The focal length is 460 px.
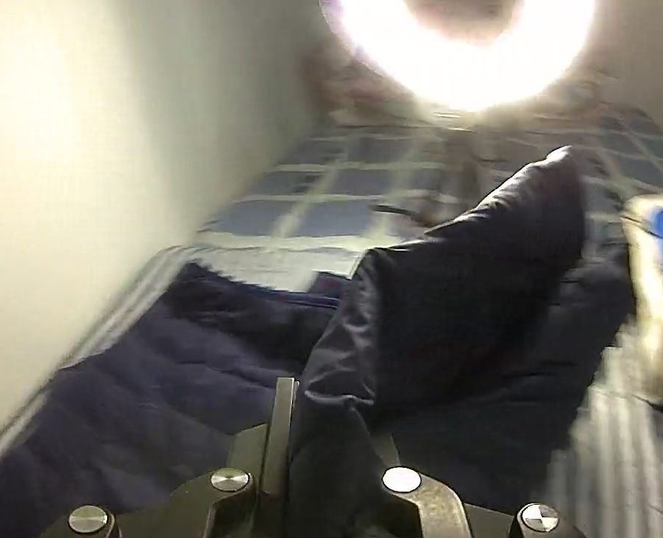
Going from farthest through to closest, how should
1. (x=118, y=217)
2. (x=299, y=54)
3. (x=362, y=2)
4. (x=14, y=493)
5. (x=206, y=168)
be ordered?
(x=299, y=54) → (x=206, y=168) → (x=118, y=217) → (x=362, y=2) → (x=14, y=493)

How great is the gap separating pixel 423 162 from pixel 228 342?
57.7cm

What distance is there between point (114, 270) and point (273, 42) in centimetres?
60.1

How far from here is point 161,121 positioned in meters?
0.61

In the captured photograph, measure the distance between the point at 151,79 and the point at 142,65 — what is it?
0.091 feet

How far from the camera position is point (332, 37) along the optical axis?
101.4 cm

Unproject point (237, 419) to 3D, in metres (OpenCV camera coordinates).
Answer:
(-0.079, 0.128, 0.367)

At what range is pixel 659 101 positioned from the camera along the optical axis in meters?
1.16

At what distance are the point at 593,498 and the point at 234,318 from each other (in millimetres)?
360

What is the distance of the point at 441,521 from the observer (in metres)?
0.07

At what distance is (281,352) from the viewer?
1.363ft

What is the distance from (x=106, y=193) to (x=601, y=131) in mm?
1063

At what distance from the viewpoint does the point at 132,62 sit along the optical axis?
54.0cm

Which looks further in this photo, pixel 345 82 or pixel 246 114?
pixel 345 82

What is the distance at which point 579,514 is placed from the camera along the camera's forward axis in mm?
250

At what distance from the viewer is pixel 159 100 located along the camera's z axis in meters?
0.60

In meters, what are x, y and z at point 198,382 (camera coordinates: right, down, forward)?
(-0.124, 0.107, 0.406)

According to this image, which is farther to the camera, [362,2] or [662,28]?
[662,28]

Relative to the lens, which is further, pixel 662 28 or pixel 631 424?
pixel 662 28

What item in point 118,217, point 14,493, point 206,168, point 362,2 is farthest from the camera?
point 206,168

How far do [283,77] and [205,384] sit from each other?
2.459 ft

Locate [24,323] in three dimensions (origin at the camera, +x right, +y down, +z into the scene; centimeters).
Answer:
(-34.7, 6.3, 42.9)

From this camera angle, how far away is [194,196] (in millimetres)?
712
